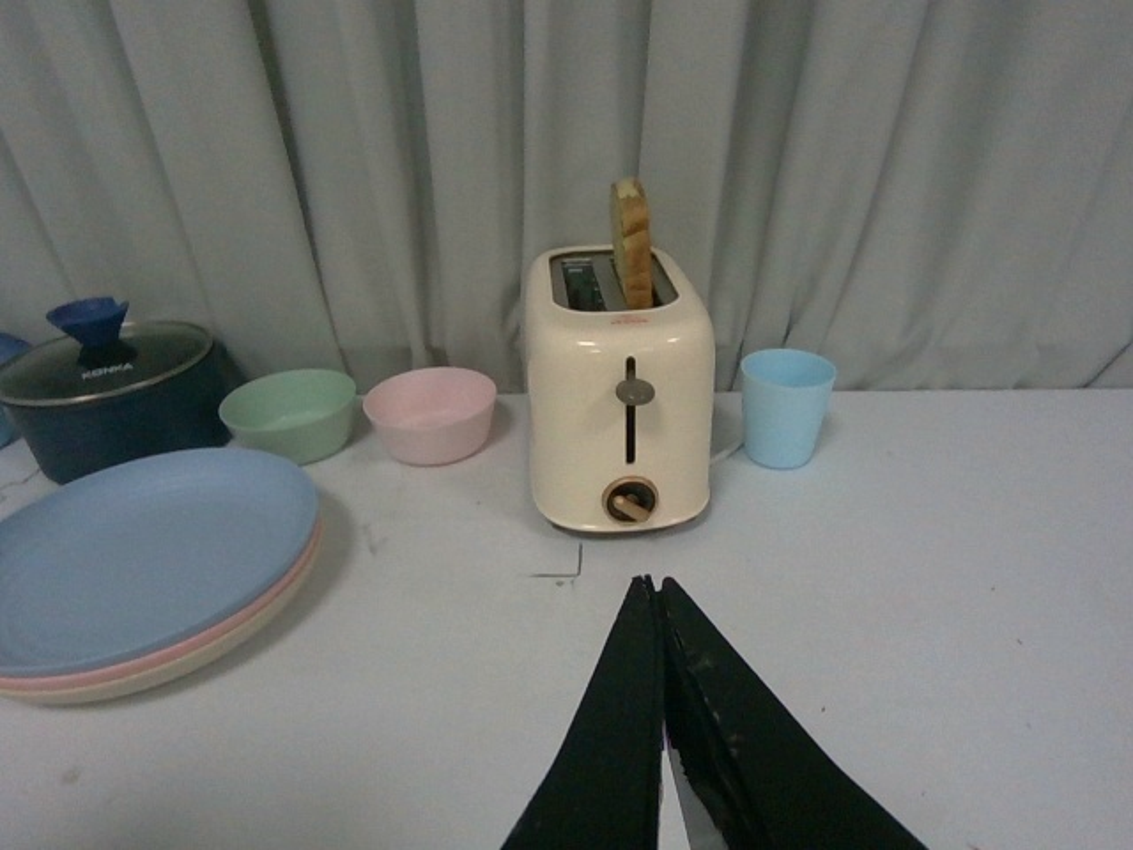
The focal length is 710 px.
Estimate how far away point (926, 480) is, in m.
0.578
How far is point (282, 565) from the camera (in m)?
0.420
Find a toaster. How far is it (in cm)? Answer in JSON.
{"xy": [620, 379], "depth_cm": 44.7}
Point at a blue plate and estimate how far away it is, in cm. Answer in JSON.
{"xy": [154, 548], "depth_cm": 50.5}
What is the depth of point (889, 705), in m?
0.392
